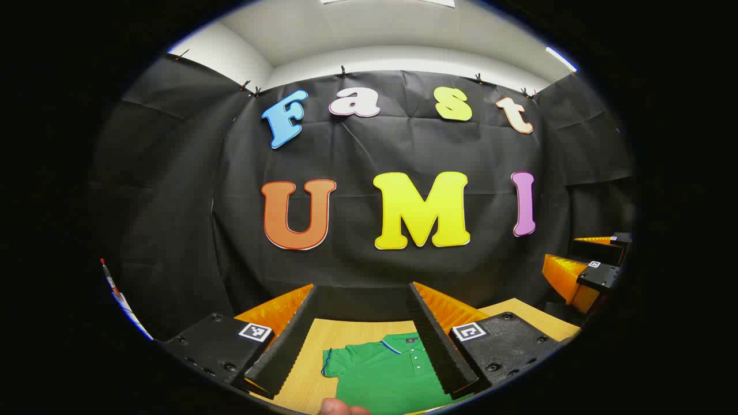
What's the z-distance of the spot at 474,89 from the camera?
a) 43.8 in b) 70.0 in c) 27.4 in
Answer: c
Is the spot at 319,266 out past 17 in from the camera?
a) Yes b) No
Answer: a
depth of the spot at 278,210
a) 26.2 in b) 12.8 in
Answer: a
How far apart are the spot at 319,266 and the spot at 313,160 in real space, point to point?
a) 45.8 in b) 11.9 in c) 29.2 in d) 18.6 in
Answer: d
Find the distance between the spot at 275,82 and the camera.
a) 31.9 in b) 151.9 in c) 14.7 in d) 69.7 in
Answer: a
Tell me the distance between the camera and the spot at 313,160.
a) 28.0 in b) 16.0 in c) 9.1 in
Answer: a
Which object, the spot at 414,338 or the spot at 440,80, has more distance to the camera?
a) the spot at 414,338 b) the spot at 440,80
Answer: b
